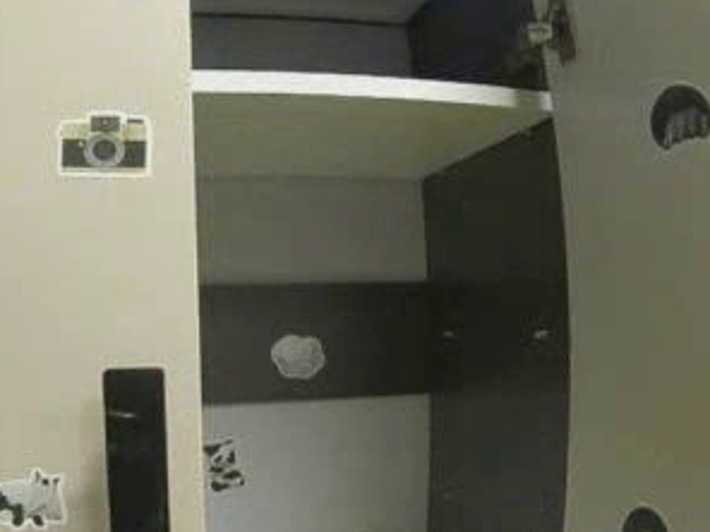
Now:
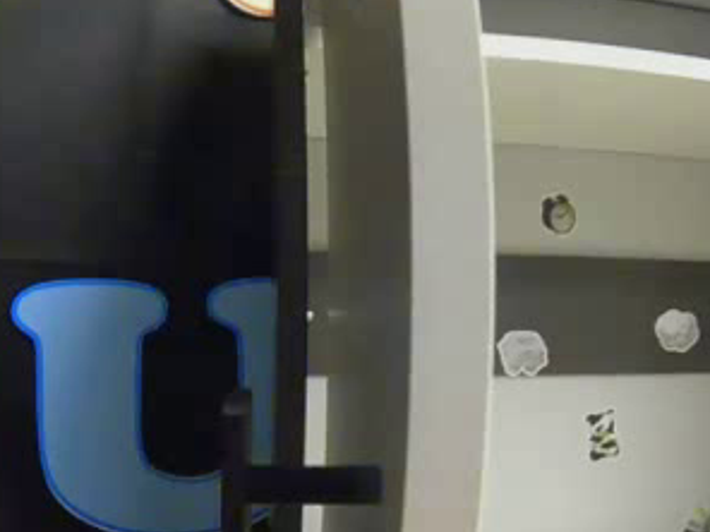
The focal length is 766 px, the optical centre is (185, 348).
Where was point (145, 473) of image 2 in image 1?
out of view
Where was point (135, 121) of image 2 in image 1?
out of view
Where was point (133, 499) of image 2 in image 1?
out of view
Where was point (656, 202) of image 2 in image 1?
[269, 227]
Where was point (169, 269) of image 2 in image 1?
out of view
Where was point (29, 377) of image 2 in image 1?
out of view
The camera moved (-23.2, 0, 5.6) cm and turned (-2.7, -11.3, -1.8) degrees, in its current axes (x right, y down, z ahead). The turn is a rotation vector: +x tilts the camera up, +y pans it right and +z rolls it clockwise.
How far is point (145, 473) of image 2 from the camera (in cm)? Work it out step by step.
In image 1: out of view, so can't triangulate
Depth by eye ≈ 77.6 cm
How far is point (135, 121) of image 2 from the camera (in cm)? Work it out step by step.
In image 1: out of view, so can't triangulate
Depth by eye ≈ 75.9 cm
